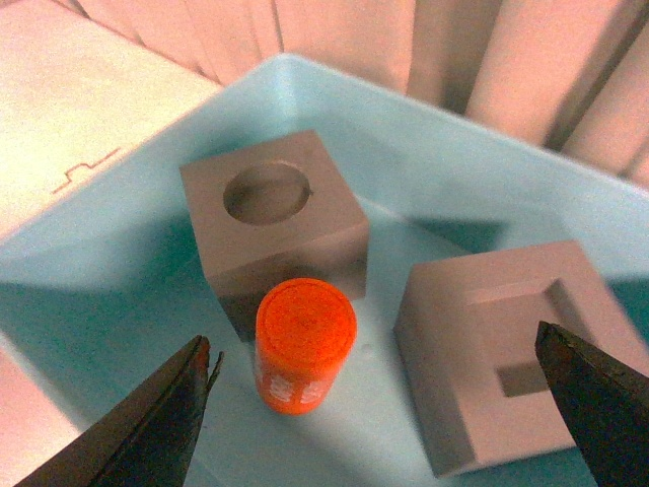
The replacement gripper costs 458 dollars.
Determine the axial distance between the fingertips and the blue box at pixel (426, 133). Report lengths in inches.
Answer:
7.3
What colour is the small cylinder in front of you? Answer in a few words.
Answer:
Bright orange-red
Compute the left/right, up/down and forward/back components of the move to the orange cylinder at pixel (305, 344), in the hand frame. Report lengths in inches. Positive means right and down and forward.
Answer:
[-0.6, 2.0, 2.0]
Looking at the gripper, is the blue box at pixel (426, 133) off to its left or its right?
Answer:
right
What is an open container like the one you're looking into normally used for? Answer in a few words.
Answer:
Holding or storing things
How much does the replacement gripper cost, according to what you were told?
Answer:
The replacement gripper costs 458 dollars.
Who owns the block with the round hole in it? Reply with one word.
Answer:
Unknown
